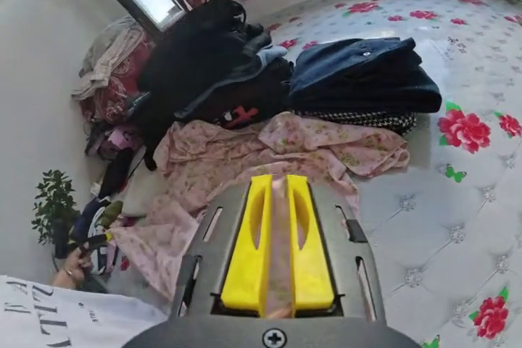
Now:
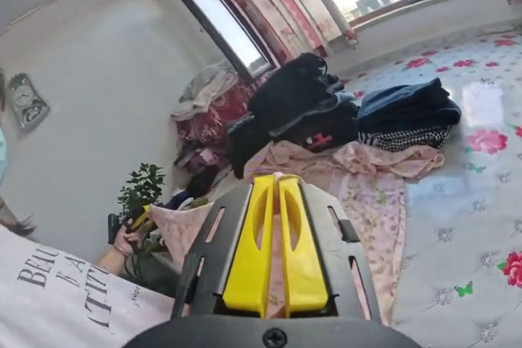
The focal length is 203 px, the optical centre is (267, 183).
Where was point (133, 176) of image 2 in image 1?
[41, 188]
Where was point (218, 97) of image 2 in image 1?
[120, 63]
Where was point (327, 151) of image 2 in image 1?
[251, 128]
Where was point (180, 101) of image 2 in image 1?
[80, 75]
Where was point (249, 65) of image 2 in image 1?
[156, 16]
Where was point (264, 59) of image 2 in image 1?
[176, 4]
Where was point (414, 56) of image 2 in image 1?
[358, 0]
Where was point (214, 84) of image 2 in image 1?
[115, 47]
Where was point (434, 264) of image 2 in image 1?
[398, 317]
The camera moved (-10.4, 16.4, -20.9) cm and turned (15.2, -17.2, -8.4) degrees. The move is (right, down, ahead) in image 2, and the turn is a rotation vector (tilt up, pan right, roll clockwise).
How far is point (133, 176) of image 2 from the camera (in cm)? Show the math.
Same point in image 1: (41, 188)
Lens distortion: too large to triangulate
Depth by eye ≈ 142.7 cm
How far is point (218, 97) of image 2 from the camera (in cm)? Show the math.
Same point in image 1: (120, 63)
Lens distortion: too large to triangulate
Depth by eye ≈ 181.1 cm
